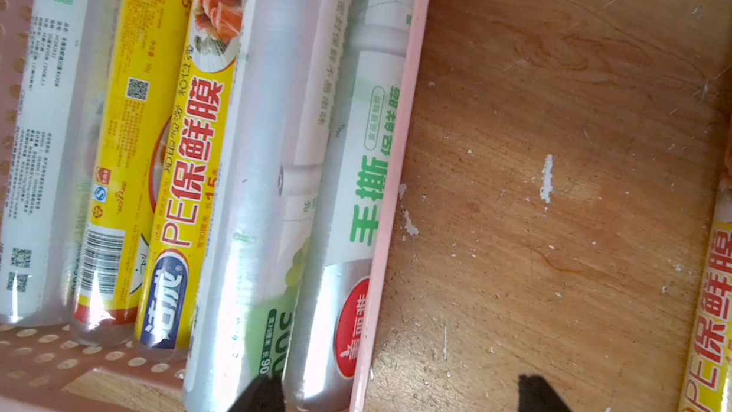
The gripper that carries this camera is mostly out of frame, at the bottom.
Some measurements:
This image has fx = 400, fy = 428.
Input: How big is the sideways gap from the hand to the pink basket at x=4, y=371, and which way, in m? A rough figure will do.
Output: 0.21m to the left.
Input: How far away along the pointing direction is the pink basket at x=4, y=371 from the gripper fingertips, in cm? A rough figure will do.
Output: 8cm.
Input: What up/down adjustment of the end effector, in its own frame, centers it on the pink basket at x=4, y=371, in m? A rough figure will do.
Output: 0.09m down.
